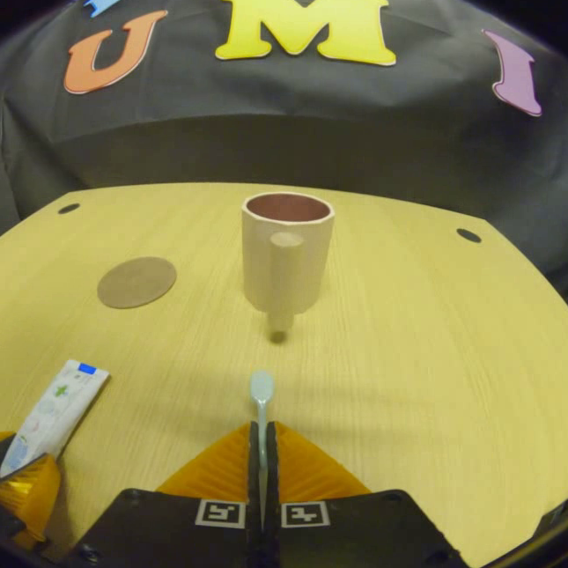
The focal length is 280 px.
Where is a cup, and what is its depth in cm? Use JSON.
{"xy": [285, 257], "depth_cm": 18.2}
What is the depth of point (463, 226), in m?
0.466
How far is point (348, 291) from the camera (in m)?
0.298
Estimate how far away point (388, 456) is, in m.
0.160
